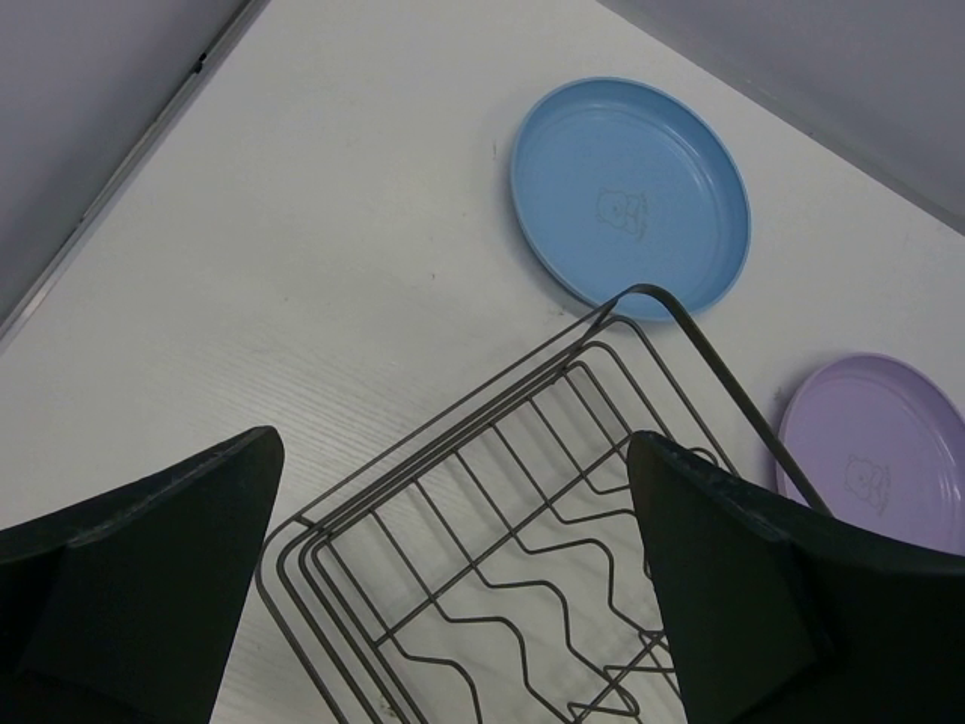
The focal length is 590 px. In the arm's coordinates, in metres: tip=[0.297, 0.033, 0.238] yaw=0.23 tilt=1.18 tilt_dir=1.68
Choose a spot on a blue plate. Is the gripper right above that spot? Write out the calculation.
Blue plate: at (629, 196)
Where the gripper would land: (366, 495)
Offset right in the image ≈ 0.191 m
Offset up in the image ≈ 0.236 m
Image right, in the arm's axes = (cos(yaw), sin(yaw)) = (cos(0.23), sin(0.23)) = (0.974, 0.228)
Image up, in the arm's axes = (-sin(yaw), cos(yaw)) = (-0.228, 0.974)
Move = offset right · image right + offset up · image up = 0.191 · (0.974, 0.228) + 0.236 · (-0.228, 0.974) = (0.132, 0.273) m
New position = tip + move = (0.297, 0.033) + (0.132, 0.273) = (0.429, 0.306) m
Length of the move = √(0.132² + 0.273²) = 0.303 m
Lined up (within 0.02 m)? 0.303 ≥ 0.02, so no
